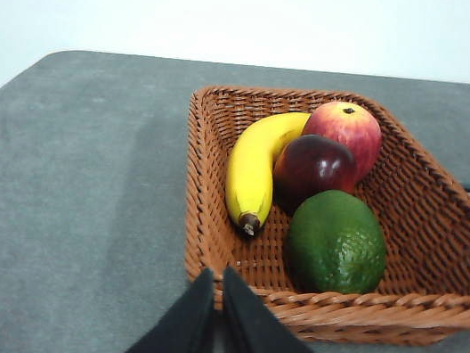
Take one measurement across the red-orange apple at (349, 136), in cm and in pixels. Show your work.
True size ≈ 6.8 cm
Edge pixels: (319, 106), (375, 161)
Size in the image = sqrt((375 - 319)^2 + (161 - 106)^2) = 78 px
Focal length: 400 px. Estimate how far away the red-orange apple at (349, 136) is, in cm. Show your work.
Depth = focal length * true size / size in the image = 400 * 6.8 / 78 = 34.9 cm
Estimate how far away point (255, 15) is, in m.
0.668
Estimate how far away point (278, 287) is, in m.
0.266
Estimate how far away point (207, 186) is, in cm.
27.3
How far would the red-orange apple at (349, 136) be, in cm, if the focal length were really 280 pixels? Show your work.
Depth = focal length * true size / size in the image = 280 * 6.8 / 78 = 24.4 cm
